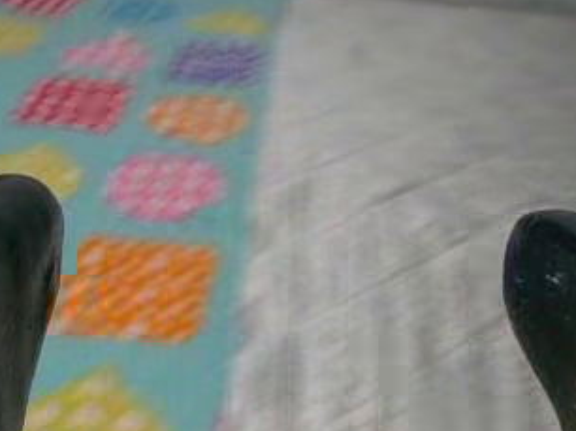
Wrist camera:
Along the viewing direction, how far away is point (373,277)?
71.6 cm

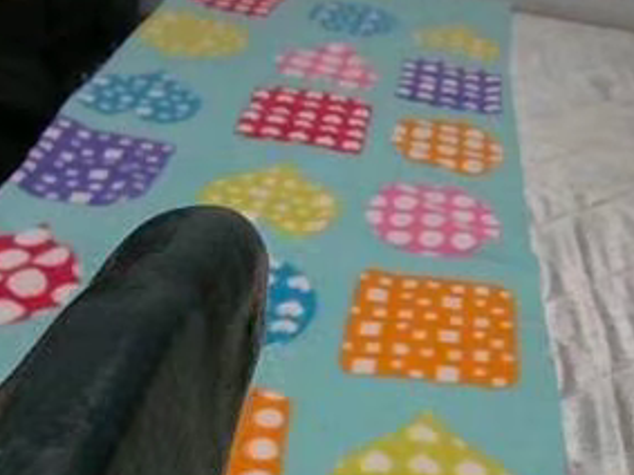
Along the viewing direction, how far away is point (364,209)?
84.6 cm

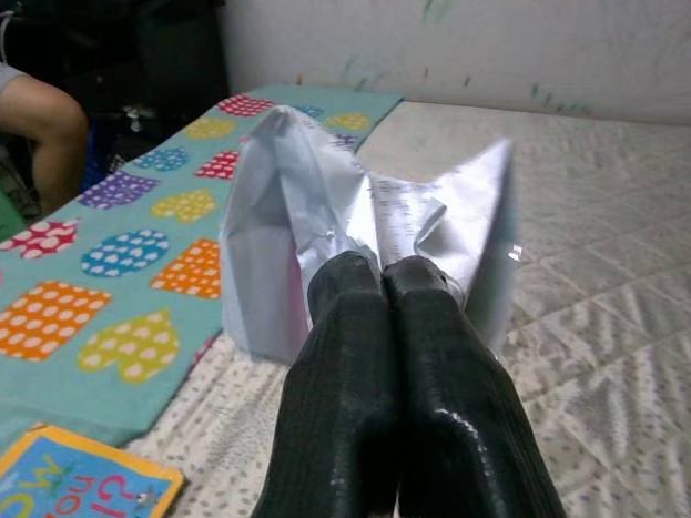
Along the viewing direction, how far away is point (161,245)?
76.7 cm

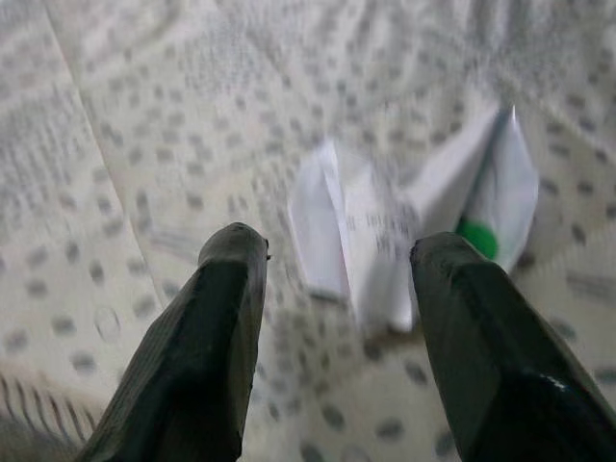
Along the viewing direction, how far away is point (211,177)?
18.6 cm

